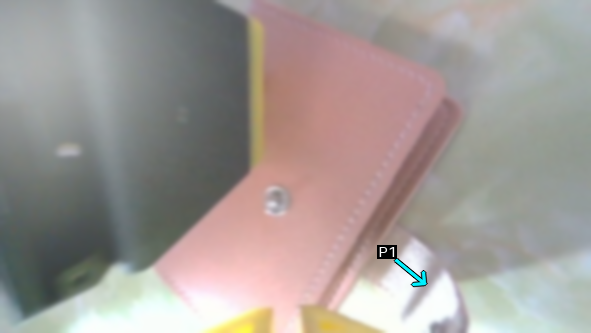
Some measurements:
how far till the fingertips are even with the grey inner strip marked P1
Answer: 1.0 in
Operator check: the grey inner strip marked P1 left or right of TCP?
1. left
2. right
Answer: 2.
